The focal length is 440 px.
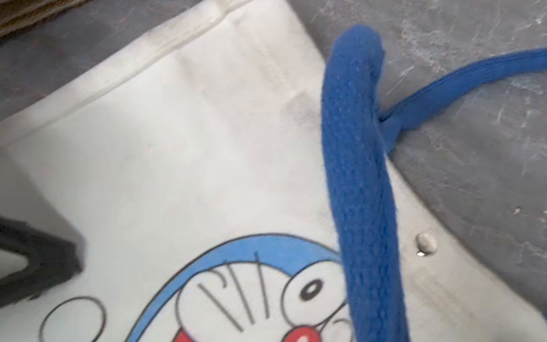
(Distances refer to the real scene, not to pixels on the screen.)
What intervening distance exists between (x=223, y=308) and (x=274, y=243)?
0.033 m

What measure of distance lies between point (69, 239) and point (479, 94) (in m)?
0.222

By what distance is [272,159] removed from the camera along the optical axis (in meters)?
0.225

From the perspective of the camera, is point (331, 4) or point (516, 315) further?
point (331, 4)

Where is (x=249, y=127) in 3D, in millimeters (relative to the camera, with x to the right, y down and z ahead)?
(-9, -21, 233)

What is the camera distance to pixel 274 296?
198 mm

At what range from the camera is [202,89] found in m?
0.245

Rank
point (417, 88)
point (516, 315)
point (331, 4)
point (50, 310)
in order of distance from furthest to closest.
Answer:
point (331, 4) → point (417, 88) → point (50, 310) → point (516, 315)

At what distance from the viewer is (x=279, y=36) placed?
25.8 cm

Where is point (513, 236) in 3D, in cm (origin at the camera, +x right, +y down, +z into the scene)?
(12.0, 3.1, 20.3)

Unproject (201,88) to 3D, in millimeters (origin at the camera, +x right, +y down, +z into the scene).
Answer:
(-34, -39, 245)

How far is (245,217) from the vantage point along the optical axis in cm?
21.4

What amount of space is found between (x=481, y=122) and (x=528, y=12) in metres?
0.108

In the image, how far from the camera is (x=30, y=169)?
23.8cm

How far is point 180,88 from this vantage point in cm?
24.7

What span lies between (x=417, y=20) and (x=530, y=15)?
83 millimetres

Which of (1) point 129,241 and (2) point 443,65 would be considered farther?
(2) point 443,65

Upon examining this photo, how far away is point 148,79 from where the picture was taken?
0.827ft

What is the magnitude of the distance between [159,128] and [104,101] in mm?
33

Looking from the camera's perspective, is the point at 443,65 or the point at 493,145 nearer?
the point at 493,145

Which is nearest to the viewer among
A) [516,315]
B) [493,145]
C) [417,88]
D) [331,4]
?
[516,315]

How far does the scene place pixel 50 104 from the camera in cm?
25.4

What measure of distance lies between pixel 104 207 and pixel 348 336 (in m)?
0.122
